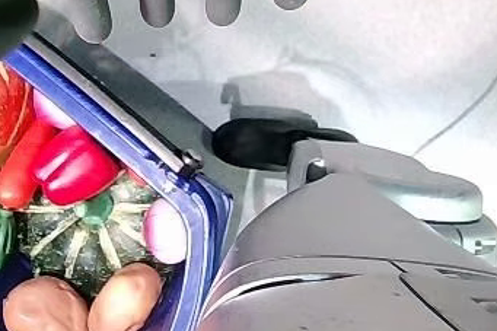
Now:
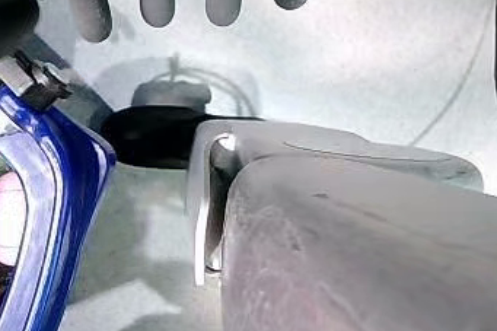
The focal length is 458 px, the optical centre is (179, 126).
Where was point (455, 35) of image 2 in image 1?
out of view
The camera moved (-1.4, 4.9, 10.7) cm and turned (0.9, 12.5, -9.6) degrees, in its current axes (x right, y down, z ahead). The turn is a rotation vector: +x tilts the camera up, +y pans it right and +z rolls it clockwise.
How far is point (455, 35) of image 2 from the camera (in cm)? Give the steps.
Match in image 1: out of view, so can't triangulate
Depth ≈ 54.5 cm
